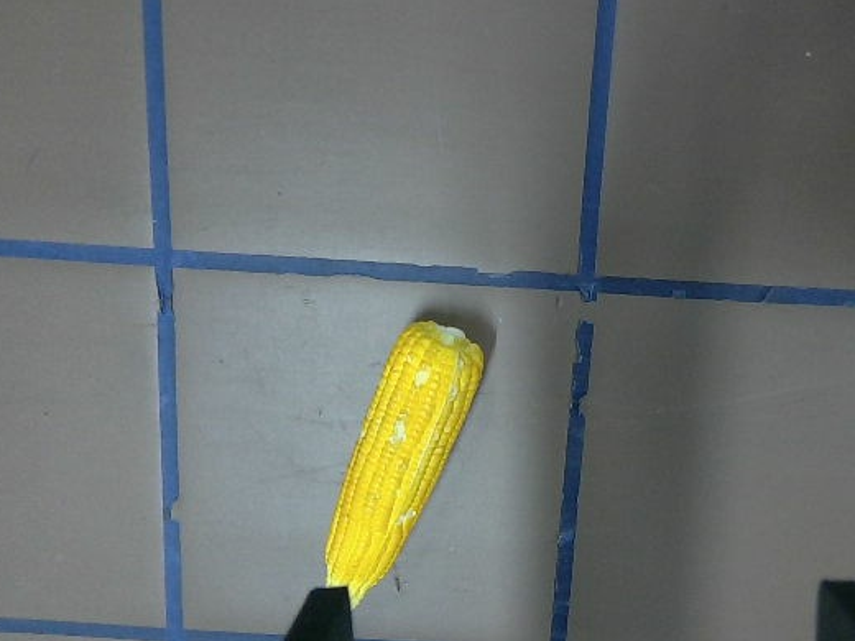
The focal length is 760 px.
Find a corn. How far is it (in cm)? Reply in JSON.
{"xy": [433, 373], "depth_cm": 39.6}
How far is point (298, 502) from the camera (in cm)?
46.1
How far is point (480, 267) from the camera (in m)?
0.432
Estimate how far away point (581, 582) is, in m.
0.473
